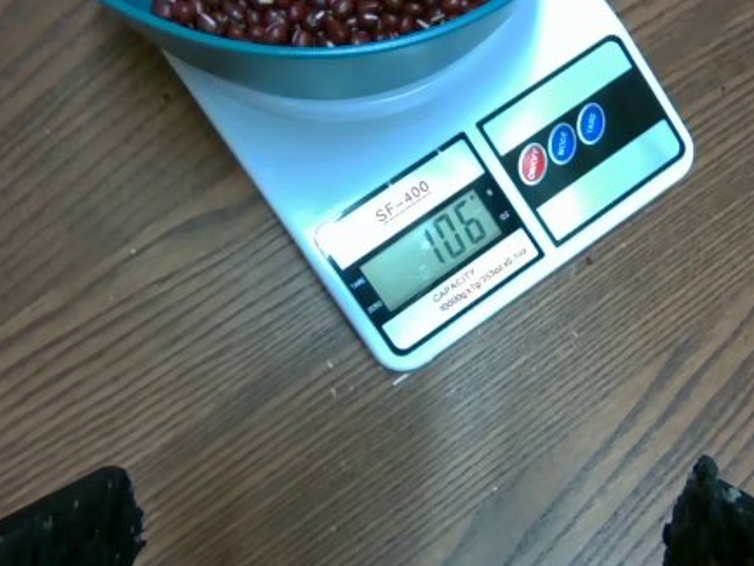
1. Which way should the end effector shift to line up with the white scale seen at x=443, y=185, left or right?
right
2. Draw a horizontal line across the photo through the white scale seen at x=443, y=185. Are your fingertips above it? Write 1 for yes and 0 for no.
0
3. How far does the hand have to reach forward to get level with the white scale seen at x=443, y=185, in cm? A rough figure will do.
14 cm
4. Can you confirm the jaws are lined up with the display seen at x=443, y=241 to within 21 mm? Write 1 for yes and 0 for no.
1
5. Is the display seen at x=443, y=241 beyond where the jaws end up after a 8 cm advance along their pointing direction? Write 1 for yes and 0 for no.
1
